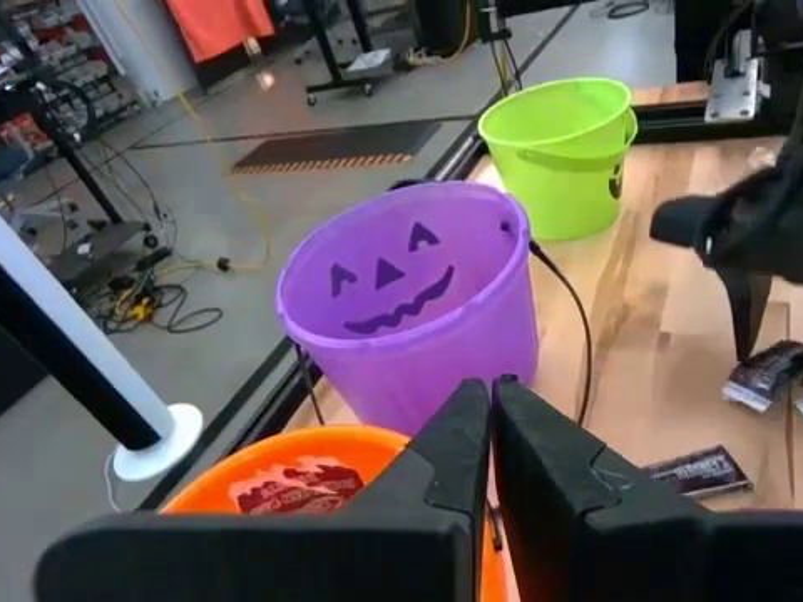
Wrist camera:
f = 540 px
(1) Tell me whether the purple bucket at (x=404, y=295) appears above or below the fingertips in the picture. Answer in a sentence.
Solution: In the picture, the purple bucket at (x=404, y=295) is above the fingertips.
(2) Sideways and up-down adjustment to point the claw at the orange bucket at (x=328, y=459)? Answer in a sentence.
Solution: Move 6.2 cm left and 9.7 cm down to align with the orange bucket at (x=328, y=459).
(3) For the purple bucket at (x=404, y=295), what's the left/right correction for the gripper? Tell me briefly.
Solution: Roughly 4.2 cm left.
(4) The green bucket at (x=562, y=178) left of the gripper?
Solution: no
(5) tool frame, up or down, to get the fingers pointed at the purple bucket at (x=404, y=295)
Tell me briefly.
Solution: Move down.
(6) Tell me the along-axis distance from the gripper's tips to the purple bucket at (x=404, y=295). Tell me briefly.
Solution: Still 34.2 cm.
